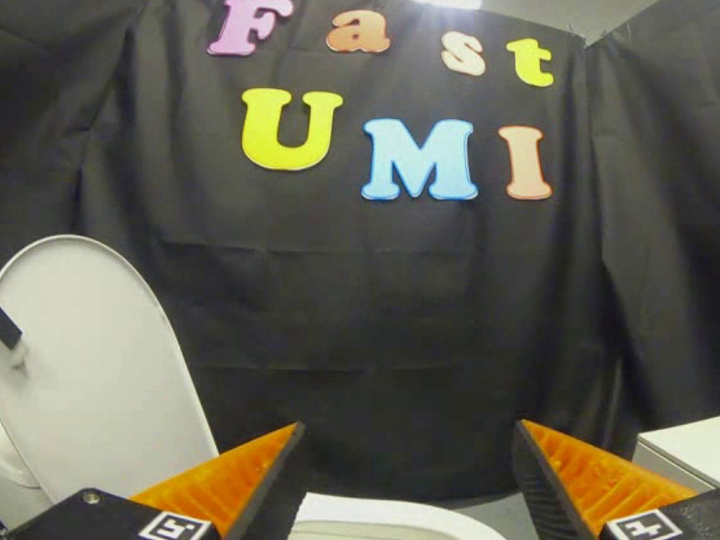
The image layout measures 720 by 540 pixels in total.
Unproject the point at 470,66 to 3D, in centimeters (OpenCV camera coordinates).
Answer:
(34.1, -76.7, 121.0)

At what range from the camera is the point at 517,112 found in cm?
123.0

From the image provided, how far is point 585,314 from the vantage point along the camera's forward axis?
3.927 ft

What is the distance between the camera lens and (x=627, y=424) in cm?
101.3

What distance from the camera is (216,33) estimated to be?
1.089 meters

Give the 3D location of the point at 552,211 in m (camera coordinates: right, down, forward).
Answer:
(0.604, -0.211, 1.233)

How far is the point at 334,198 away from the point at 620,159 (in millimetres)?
905

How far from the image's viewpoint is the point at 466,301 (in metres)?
1.195

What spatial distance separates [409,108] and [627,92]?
761mm

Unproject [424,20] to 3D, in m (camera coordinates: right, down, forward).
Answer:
(0.183, -0.973, 1.199)

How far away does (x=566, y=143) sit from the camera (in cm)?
124.3

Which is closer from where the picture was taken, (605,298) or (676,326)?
(676,326)

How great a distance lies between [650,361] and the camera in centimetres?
95.5

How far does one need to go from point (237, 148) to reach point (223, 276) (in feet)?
1.312

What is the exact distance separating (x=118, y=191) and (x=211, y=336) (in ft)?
1.733

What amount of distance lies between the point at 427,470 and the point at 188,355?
80.9 centimetres

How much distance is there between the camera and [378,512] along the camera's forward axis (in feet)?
1.623

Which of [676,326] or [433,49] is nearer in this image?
[676,326]

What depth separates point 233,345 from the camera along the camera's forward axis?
3.613 feet

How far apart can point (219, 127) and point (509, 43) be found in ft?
3.405
